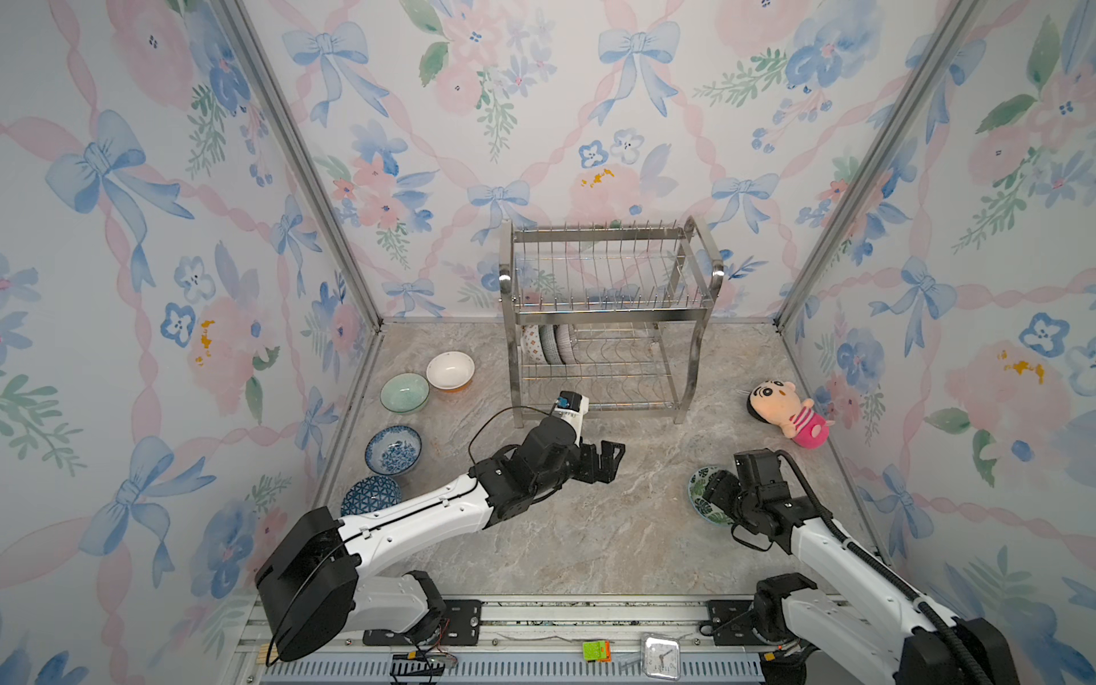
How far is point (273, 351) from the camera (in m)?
0.823
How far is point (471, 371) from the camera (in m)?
1.051
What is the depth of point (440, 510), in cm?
51.1
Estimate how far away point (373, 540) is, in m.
0.450
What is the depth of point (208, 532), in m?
0.655
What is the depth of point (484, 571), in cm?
81.2
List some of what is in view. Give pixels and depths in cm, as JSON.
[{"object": "pale green bowl", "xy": [402, 393], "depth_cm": 103.9}]
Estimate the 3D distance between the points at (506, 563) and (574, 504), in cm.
17.7
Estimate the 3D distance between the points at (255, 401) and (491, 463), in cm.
48.0
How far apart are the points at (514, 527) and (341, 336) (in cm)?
66.0
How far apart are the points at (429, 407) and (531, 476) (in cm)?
53.0
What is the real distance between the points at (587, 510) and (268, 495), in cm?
61.8
